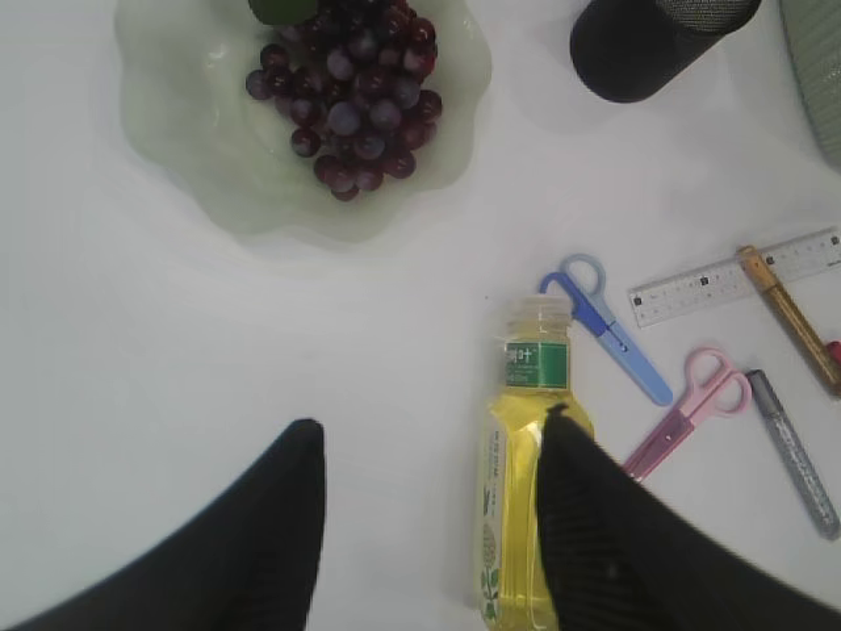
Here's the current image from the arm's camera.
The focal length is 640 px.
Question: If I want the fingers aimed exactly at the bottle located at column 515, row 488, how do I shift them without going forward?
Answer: 0.052 m to the right, then 0.171 m down

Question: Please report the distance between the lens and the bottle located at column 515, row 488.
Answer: 0.381 m

